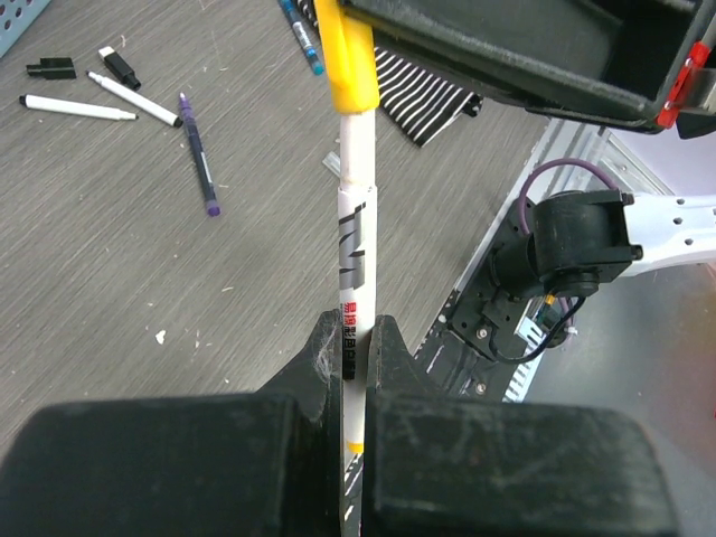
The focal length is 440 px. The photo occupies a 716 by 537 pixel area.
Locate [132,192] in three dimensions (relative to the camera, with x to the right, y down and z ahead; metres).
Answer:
(-0.189, -0.065, 0.365)

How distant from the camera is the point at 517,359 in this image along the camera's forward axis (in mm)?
453

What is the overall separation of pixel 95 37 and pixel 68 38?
2.1 cm

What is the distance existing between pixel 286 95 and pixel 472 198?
0.233 metres

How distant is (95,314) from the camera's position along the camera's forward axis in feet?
1.092

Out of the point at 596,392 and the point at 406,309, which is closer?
the point at 406,309

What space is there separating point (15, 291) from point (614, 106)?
38.2 centimetres

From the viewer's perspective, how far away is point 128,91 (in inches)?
14.83

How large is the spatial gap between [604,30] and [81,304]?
0.363 meters

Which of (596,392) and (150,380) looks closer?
(150,380)

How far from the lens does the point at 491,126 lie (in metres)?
0.544

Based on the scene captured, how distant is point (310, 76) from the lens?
1.512 feet

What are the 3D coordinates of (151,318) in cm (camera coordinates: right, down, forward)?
(-16.4, 3.8, 34.7)

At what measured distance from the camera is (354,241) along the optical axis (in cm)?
10.7

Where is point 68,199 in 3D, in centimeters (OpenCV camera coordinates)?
(-23.1, -5.6, 34.6)

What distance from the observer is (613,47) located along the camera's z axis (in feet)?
0.340

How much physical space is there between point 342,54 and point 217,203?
327 mm

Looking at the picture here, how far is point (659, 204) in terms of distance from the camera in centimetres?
34.9

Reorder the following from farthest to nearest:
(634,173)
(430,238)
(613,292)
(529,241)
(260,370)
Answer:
(634,173) → (613,292) → (430,238) → (529,241) → (260,370)

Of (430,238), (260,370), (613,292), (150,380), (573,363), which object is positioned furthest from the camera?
(613,292)

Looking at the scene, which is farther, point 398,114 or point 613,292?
point 613,292

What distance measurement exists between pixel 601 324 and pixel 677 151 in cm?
27.7

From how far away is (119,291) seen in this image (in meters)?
0.343
